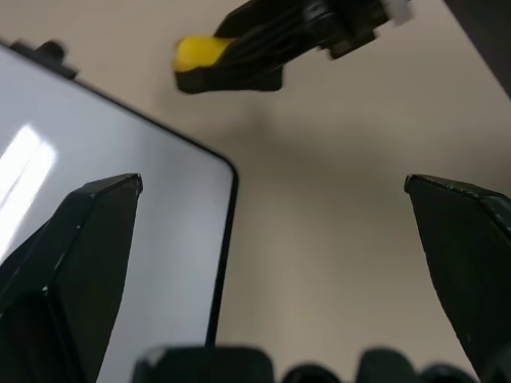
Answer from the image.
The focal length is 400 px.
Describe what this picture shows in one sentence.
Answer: A gripper's dark jaws are open over a plain beige surface, with a glossy white or grey black-edged panel on the left and a blurry black object with a yellow part near the top.
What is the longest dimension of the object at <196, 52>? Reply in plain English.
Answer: It measures roughly 0.028 m.
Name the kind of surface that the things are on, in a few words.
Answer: A plain beige surface
